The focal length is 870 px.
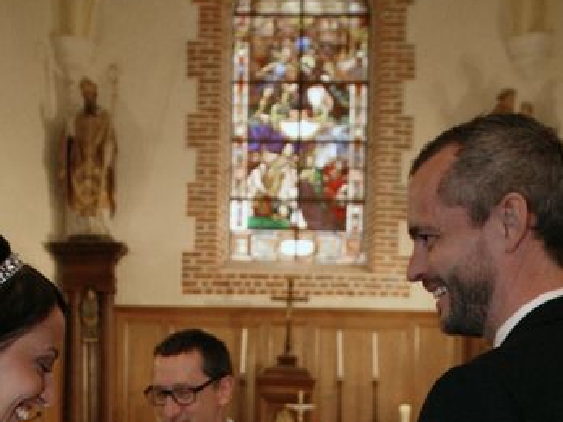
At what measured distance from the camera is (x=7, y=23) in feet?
32.1

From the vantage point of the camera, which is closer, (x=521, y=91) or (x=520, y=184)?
(x=520, y=184)

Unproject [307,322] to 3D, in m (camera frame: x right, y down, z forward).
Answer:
(0.30, 1.30, 10.10)

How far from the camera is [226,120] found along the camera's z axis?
34.9ft

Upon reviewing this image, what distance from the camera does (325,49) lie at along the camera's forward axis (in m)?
11.0

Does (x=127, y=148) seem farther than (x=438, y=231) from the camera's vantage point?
Yes

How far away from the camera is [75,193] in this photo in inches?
380

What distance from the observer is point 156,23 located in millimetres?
10504

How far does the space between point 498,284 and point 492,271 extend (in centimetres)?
3

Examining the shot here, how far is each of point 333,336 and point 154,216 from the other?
2531 millimetres

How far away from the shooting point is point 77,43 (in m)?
10.1

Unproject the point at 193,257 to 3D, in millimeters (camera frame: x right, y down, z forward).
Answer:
(-1035, 547, 10227)

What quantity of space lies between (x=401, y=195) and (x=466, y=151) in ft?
29.3

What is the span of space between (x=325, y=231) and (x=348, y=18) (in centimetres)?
266

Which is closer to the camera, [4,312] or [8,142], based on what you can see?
[4,312]

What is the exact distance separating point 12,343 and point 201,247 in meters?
8.62

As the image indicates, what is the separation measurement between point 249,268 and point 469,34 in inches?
149

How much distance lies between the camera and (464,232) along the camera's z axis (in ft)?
5.22

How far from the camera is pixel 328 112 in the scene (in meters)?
10.9

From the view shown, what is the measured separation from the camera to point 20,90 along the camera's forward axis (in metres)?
9.82

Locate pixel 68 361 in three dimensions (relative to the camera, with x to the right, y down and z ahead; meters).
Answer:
(-2.38, 1.68, 9.61)
